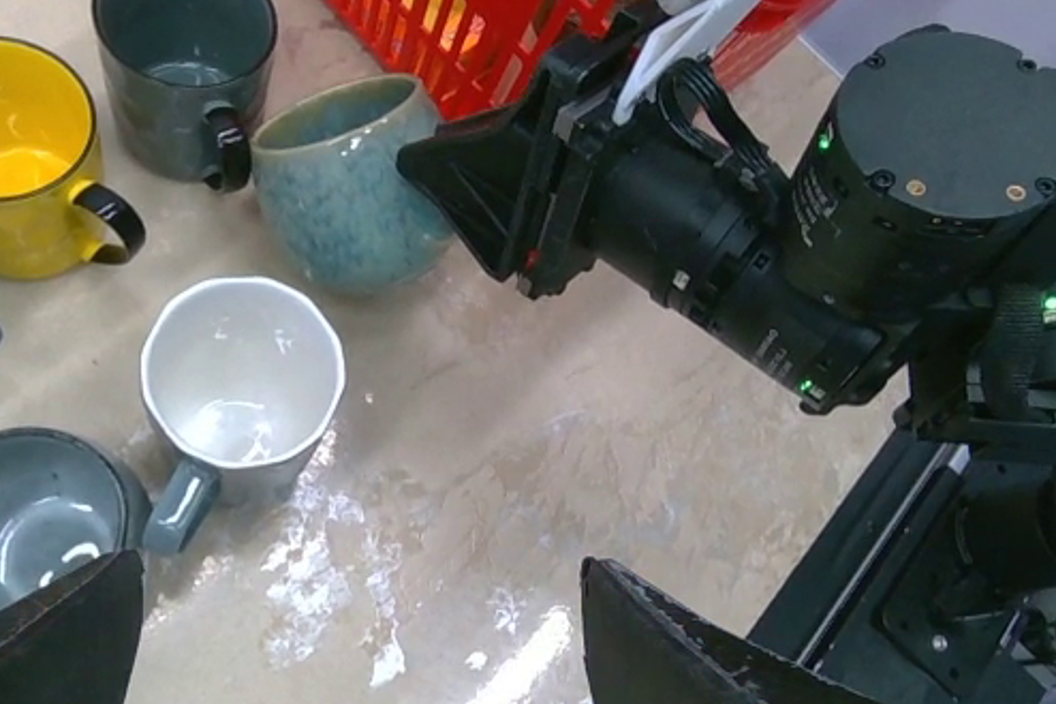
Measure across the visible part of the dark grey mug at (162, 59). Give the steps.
Actual size ≈ 8.0 cm
Edges: (99, 48), (267, 79)
Size in pixels = √((267 - 99)² + (79 - 48)²) = 171 px
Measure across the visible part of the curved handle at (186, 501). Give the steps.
Actual size ≈ 3.8 cm
Edges: (159, 553), (204, 468)
Size in pixels = √((204 - 159)² + (553 - 468)²) = 96 px
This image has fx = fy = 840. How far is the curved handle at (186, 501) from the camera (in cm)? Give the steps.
Depth = focal length · actual size / size in pixels = 840 · 3.8 / 96 = 33.2 cm
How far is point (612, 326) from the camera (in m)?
0.52
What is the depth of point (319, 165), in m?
0.38
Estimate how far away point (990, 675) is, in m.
0.50
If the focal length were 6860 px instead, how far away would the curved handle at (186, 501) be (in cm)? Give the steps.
Depth = focal length · actual size / size in pixels = 6860 · 3.8 / 96 = 271.5 cm
